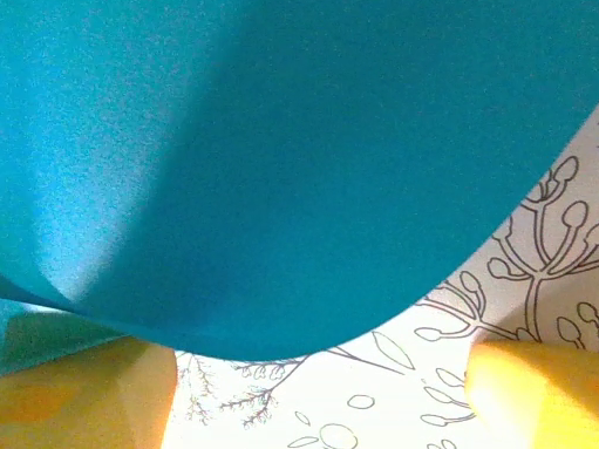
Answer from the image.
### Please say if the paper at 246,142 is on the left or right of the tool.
Left

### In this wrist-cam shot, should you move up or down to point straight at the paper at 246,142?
Up

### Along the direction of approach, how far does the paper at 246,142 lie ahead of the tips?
0.6 cm

